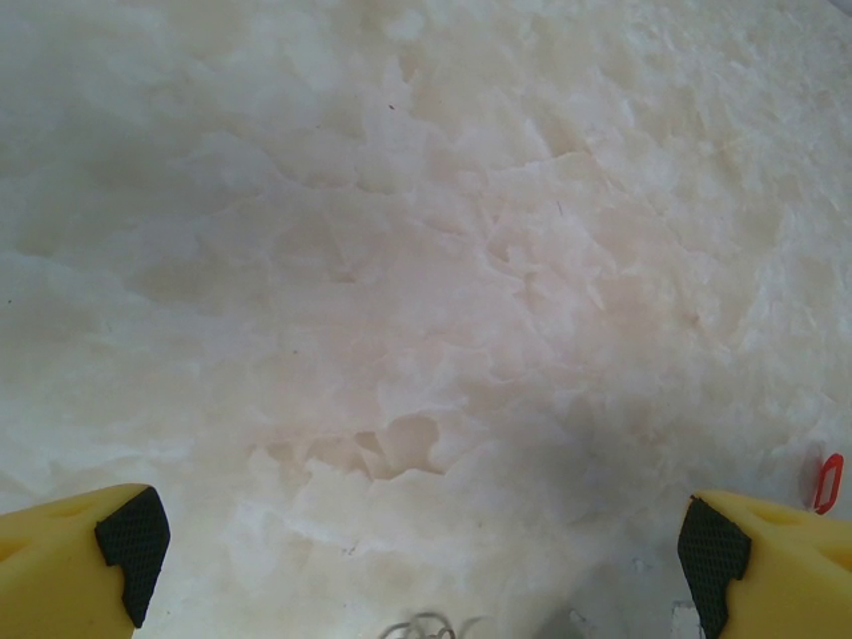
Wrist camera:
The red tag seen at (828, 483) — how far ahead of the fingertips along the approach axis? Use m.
Around 0.216 m forward.
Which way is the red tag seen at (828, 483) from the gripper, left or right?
Right for the red tag seen at (828, 483).
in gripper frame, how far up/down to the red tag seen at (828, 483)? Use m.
You'd move 0.194 m down.
